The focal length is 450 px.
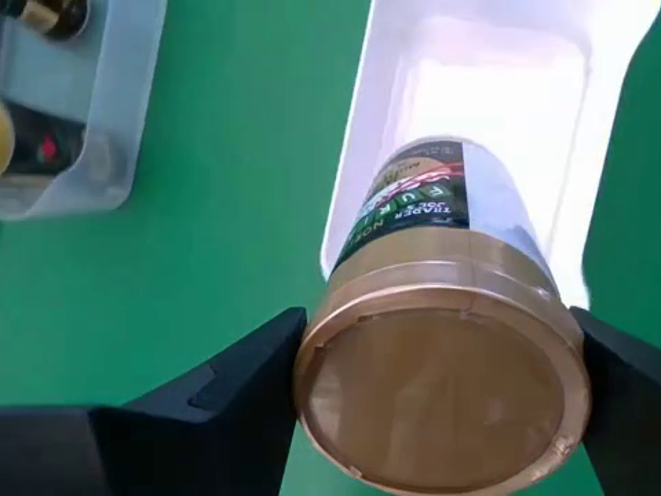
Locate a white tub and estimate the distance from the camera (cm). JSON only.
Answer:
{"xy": [485, 83], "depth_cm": 28.8}

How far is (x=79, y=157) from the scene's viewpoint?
0.291 meters

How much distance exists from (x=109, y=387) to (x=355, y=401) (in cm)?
33.1

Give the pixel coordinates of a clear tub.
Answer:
(109, 99)

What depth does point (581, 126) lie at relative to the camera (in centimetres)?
27.5

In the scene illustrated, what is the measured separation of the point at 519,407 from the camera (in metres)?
0.075

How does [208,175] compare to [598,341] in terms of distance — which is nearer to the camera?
[598,341]

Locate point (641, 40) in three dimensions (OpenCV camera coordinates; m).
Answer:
(0.200, -0.134, 0.267)

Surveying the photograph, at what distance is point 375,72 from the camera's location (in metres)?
0.288

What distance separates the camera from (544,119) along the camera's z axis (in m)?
0.279

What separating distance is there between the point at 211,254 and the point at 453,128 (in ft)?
0.632

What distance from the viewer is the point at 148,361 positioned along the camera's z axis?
13.67 inches

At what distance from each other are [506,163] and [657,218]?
105 millimetres

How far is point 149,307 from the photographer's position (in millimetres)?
346

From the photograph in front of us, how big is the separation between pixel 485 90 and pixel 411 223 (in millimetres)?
236

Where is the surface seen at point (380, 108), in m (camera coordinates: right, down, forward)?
(0.034, -0.094, 0.297)

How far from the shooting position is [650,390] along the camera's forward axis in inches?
2.52

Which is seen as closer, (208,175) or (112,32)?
(112,32)

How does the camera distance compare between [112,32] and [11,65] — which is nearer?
[112,32]

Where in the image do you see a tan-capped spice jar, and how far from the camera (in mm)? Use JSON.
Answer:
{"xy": [441, 331], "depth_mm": 73}
